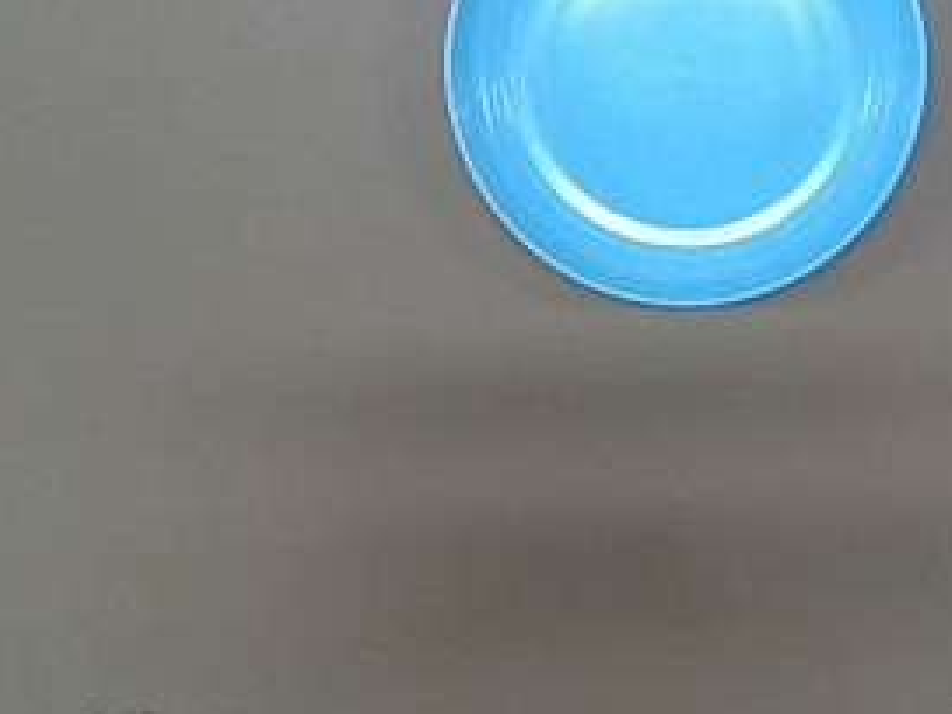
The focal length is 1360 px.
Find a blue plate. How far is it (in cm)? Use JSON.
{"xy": [684, 33], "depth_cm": 57.4}
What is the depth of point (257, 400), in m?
0.602
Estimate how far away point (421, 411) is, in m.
0.600
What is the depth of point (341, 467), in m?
0.605
